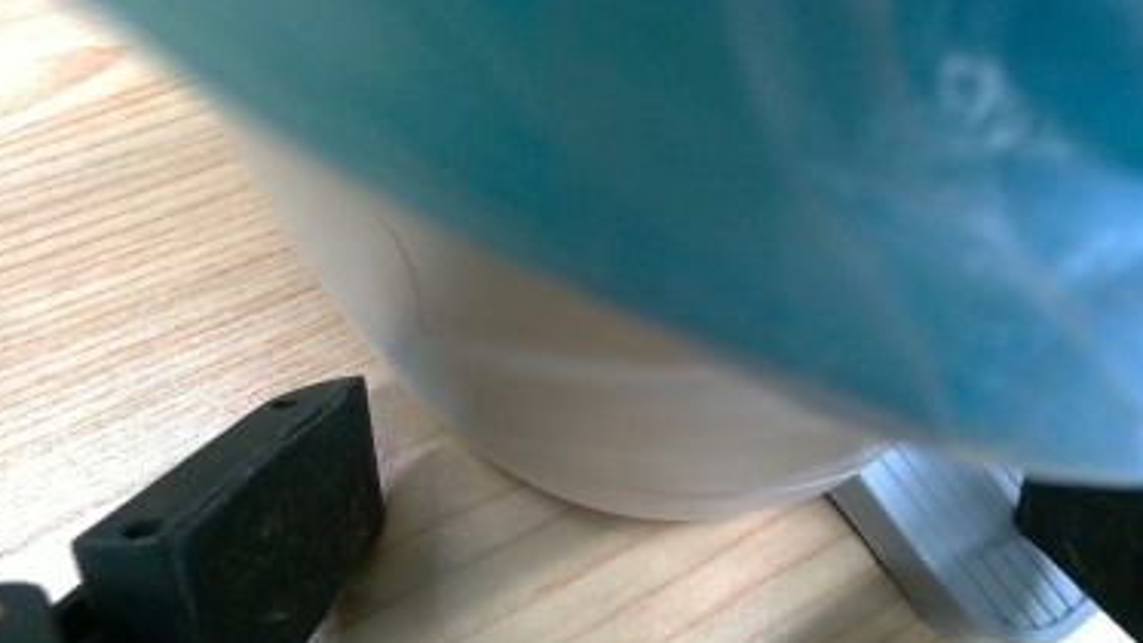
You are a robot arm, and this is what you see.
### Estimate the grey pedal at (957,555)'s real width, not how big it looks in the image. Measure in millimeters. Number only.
18

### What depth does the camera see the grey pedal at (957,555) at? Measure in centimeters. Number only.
8.4

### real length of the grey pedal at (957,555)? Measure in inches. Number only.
1.2

